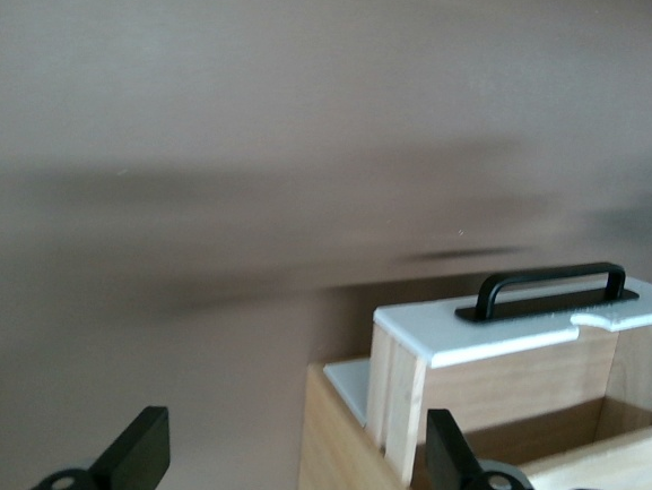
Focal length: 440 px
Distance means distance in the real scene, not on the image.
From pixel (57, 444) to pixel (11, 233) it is 7.9 inches.
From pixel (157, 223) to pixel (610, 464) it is 17.7 inches.
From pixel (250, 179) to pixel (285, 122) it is 2.4 inches.
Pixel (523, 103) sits 19.8 inches from the camera.
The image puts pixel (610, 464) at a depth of 14.9 inches.
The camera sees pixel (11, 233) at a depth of 13.4 inches.
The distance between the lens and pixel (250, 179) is 15.8 inches.
